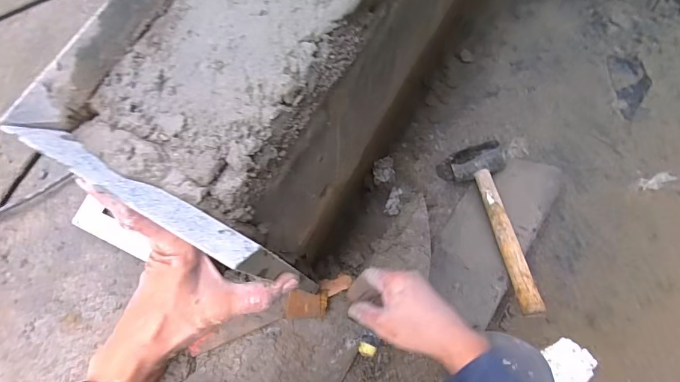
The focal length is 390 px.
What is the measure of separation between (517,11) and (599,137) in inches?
14.09

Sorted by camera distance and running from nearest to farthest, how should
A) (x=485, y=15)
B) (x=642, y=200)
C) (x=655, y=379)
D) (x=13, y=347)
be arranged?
(x=13, y=347), (x=655, y=379), (x=642, y=200), (x=485, y=15)

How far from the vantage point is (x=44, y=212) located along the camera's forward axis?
25.58 inches

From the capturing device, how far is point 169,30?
0.281 m

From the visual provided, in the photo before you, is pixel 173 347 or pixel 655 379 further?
pixel 655 379

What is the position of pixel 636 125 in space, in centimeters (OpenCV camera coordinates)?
(64.3, -14.3, 83.8)

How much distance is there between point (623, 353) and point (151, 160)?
0.848m

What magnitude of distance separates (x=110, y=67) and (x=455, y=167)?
24.56 inches

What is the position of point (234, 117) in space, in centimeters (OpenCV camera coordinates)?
(-6.9, -4.8, 25.1)

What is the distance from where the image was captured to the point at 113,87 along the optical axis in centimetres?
26.7

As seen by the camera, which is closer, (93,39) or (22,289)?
(93,39)

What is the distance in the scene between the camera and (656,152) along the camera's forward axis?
2.673ft

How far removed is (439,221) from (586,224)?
0.965 ft

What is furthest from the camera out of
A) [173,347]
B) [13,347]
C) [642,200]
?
[642,200]

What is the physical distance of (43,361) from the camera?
58.9 cm

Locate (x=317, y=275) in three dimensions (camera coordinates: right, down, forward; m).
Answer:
(-0.042, 0.159, 0.723)

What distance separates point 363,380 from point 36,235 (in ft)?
2.004

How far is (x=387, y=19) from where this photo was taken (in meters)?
0.340

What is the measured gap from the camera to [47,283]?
0.620m

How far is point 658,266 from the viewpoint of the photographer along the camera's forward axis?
0.750 metres

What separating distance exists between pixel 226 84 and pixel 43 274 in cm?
58.4

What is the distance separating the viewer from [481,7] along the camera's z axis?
0.894 metres

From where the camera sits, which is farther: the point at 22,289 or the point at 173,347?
the point at 22,289
